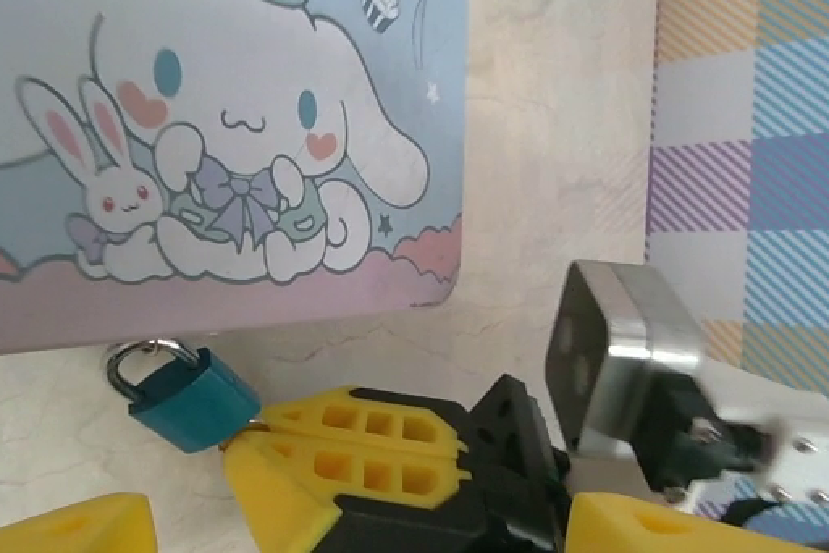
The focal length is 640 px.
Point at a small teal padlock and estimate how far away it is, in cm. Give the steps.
Location: (191, 401)
Edge pixels: (146, 424), (214, 355)
Apparent size = sqrt((214 - 146)**2 + (424 - 355)**2) = 97 px
Physical size ~ 2.4 cm
Distance from the camera = focal length * physical size / apparent size = 640 * 2.4 / 97 = 15.8 cm
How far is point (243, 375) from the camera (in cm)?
22.2
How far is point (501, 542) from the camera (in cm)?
16.3
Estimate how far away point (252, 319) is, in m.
0.13
